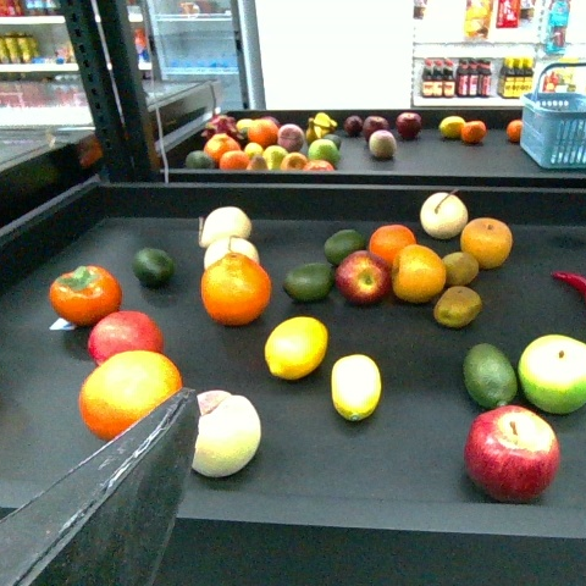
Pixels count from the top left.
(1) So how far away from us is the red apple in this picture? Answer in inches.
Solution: 16.3 inches
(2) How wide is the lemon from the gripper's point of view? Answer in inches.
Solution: 3.0 inches
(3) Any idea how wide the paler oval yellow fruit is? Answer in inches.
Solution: 2.2 inches
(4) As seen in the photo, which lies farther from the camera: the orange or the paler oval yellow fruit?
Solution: the orange
